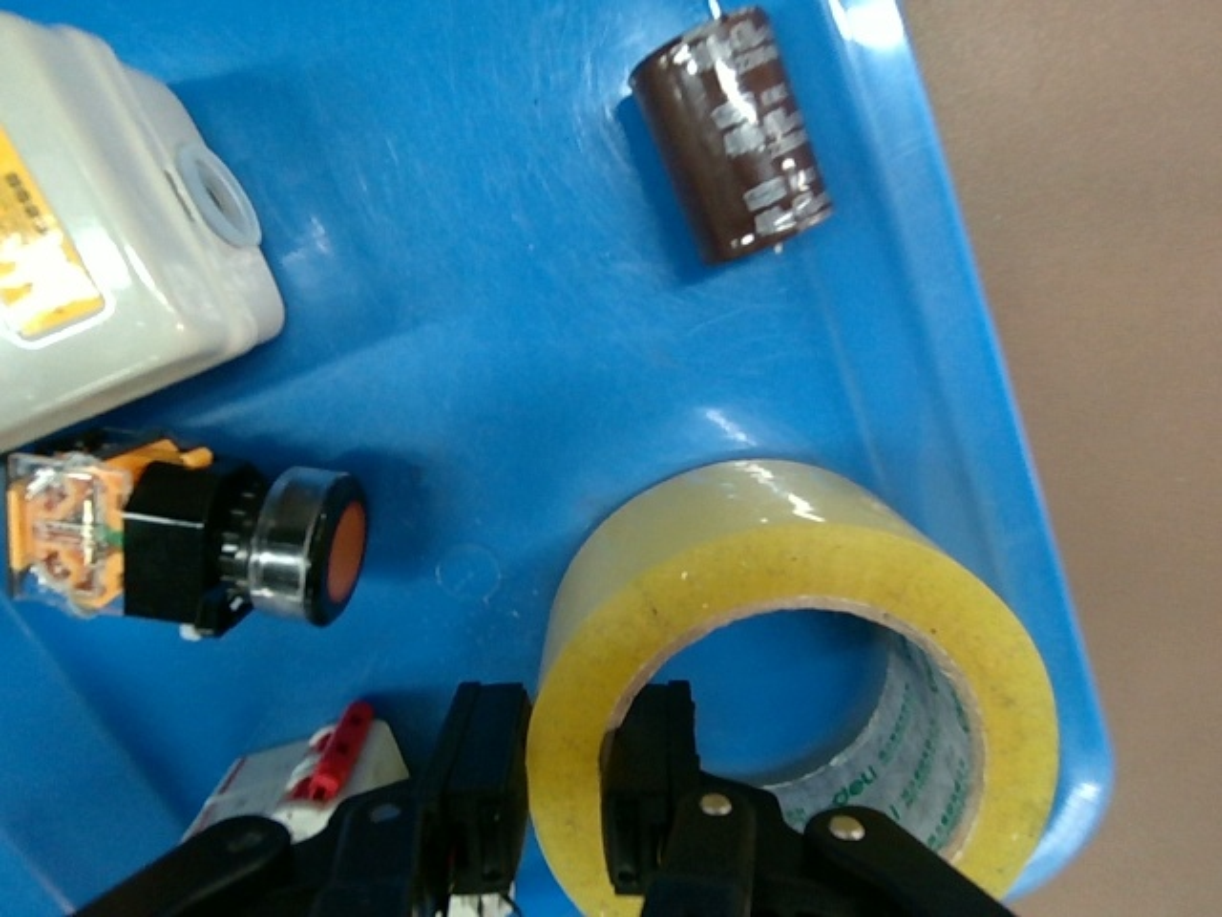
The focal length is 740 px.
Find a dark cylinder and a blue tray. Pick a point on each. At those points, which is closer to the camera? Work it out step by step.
Dark cylinder: at (715, 94), depth ≈ 14.0 cm
Blue tray: at (510, 344), depth ≈ 17.6 cm
Compare the depths: 14.0 < 17.6
Answer: dark cylinder
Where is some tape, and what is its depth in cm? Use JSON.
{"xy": [728, 543], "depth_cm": 13.5}
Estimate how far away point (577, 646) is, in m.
0.138
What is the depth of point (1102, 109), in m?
0.170
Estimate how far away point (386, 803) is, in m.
0.107
